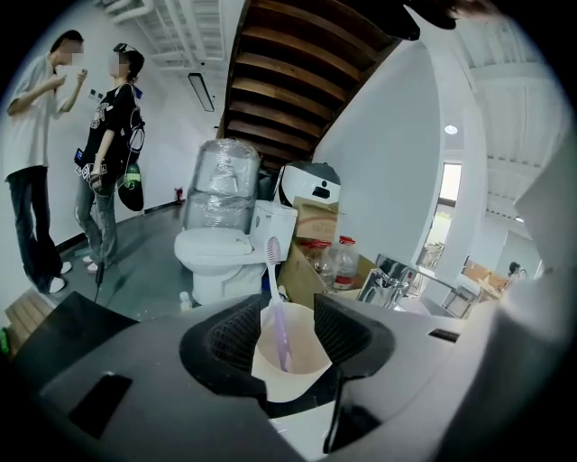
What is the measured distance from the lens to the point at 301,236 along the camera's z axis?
34.82 inches

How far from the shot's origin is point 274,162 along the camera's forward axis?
2249 mm

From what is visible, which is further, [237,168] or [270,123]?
[270,123]

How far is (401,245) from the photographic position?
2.346 feet

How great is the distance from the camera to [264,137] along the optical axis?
1.679m

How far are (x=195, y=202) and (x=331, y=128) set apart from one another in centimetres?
184.6

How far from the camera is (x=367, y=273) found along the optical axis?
2.930 feet

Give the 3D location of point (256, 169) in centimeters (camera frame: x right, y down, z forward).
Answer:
(-27.2, -50.7, 107.8)

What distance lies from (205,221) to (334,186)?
1.132m

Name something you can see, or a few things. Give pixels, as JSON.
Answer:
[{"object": "pale cup", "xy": [291, 366]}]

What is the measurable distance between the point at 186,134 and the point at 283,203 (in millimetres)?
3124

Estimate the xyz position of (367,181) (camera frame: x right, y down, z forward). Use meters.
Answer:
(0.661, -0.399, 1.019)

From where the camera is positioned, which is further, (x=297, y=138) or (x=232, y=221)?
(x=297, y=138)

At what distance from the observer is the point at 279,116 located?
1.408 metres

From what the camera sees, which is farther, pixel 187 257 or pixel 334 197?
pixel 334 197

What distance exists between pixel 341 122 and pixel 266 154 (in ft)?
3.895

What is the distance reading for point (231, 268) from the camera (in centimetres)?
74.8

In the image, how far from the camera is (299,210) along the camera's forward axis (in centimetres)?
87.8
